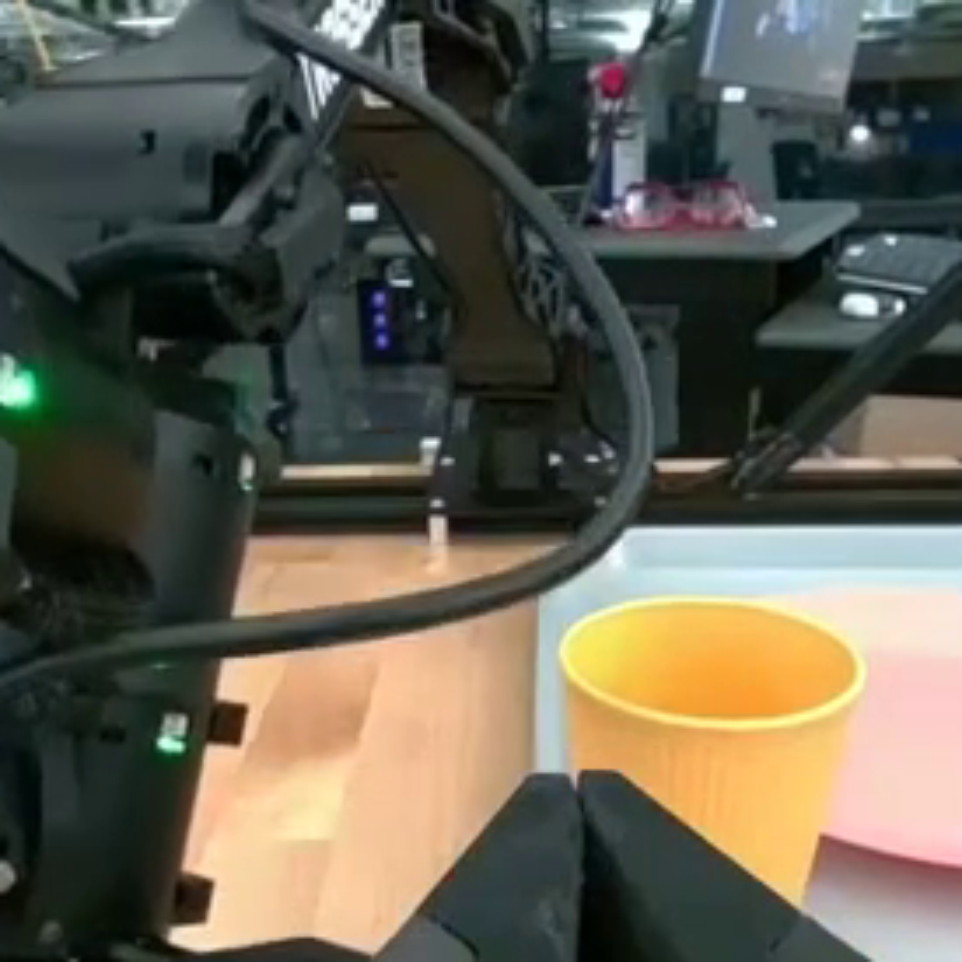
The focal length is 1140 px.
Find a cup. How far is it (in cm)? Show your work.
Location: (708, 729)
Opposite edges: (569, 689), (834, 770)
Apparent span = √((834 − 569)² + (770 − 689)²) = 277 px
Physical span ≈ 6.8 cm
Depth = focal length × physical span ÷ apparent span = 1140 × 6.8 ÷ 277 = 28.0 cm
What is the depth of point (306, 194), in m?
0.241
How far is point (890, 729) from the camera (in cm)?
47.1
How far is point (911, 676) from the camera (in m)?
0.514
